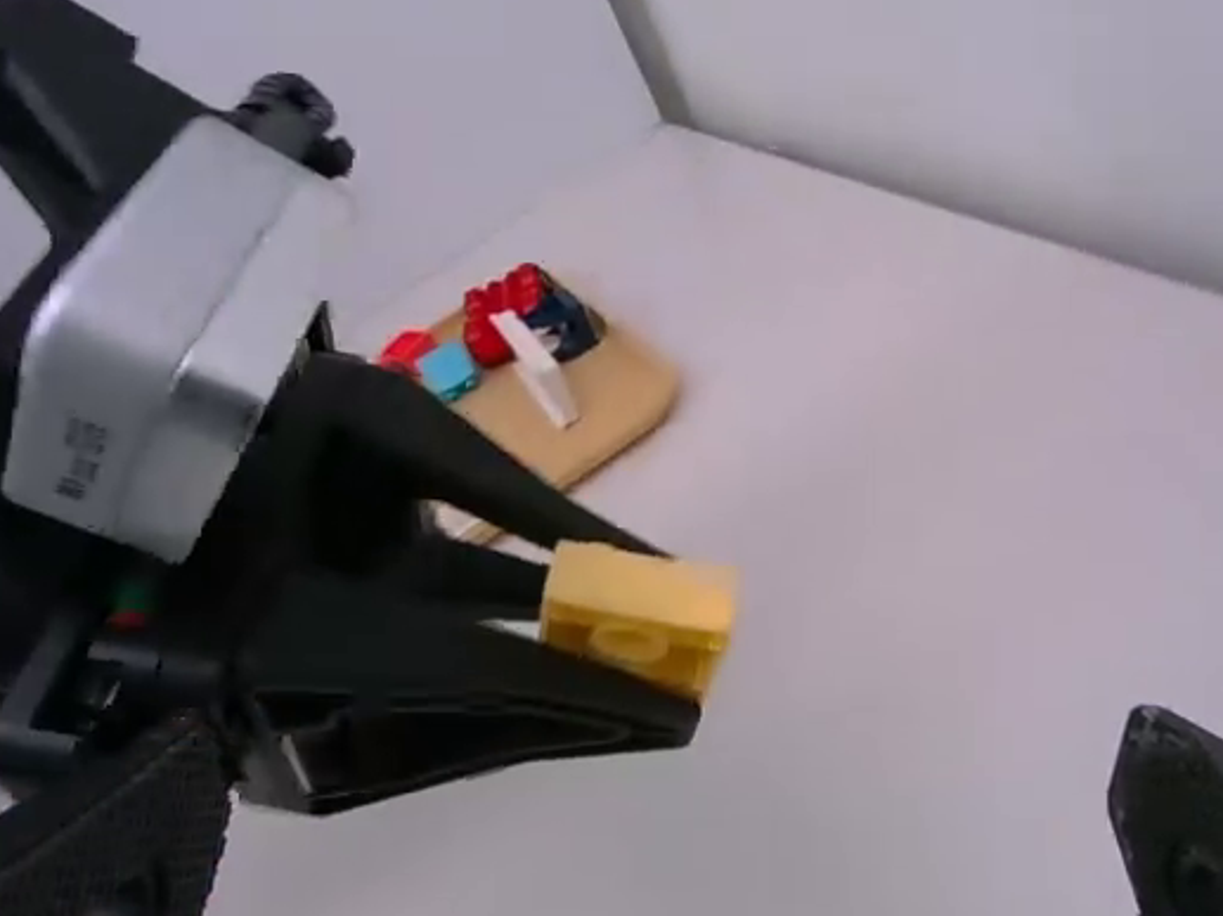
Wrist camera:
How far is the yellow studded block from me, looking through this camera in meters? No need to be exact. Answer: Estimated at 0.15 m.
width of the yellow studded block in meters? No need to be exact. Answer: About 0.02 m across.
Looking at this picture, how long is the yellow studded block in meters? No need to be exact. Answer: Around 0.03 m long.
